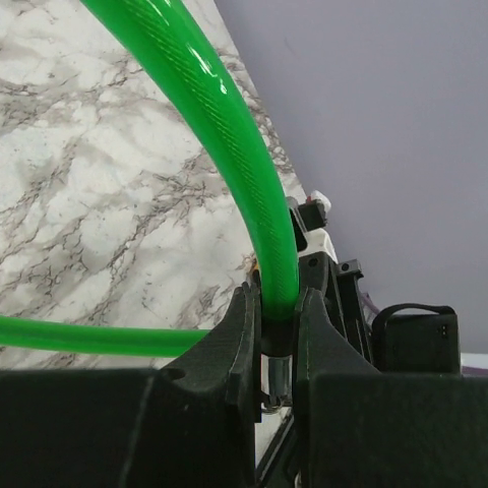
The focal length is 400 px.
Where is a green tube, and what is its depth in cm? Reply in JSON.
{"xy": [19, 332], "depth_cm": 16.2}
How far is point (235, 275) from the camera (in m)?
0.536
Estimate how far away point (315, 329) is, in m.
0.099
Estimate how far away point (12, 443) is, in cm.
3.0
